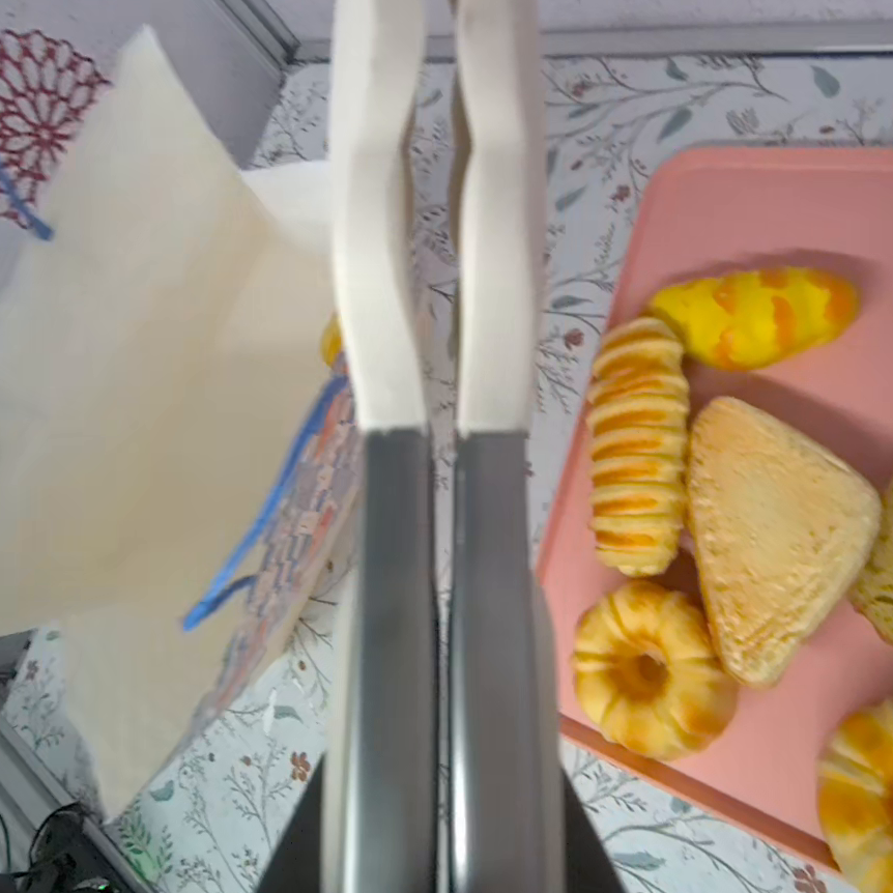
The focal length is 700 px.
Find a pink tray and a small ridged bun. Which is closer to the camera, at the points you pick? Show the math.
Pink tray: at (873, 214), depth: about 43.0 cm
Small ridged bun: at (652, 685), depth: about 37.5 cm
Compare the depths: 37.5 < 43.0
Closer to the camera: small ridged bun
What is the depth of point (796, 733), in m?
0.37
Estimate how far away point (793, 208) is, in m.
0.46
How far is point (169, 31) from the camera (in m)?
0.74
